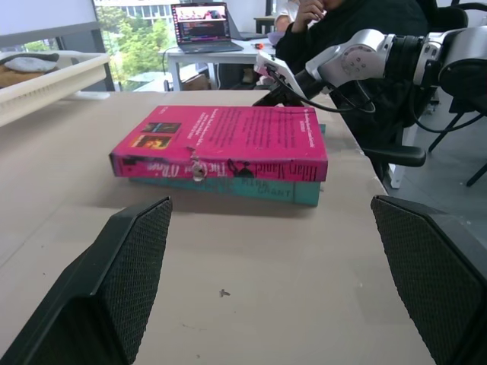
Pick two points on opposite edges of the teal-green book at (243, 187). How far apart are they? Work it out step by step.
Real size ~ 22.1 cm
Opposite edges: (132, 178), (319, 194)
Size in the image = sqrt((319 - 132)**2 + (194 - 178)**2) = 188 px
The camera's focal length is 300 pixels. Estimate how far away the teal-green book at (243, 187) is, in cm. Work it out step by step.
Distance = focal length * real size / size in the image = 300 * 22.1 / 188 = 35.3 cm
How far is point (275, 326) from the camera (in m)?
0.209
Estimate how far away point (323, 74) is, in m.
0.450
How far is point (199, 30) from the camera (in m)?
1.384
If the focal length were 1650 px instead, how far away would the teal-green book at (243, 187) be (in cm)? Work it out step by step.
Distance = focal length * real size / size in the image = 1650 * 22.1 / 188 = 194.0 cm
